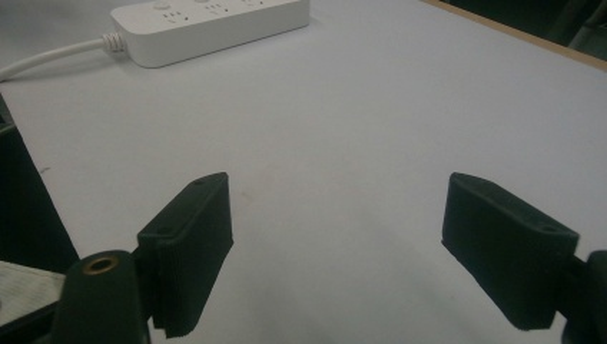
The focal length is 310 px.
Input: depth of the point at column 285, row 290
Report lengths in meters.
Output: roughly 0.149 m
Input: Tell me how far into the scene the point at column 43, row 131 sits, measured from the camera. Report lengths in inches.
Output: roughly 8.3 in
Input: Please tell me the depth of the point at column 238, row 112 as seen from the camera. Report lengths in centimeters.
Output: roughly 24.3 cm
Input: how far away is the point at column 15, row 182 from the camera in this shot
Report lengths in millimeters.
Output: roughly 182 mm
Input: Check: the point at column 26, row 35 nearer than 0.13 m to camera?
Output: no
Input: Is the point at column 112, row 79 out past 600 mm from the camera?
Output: no
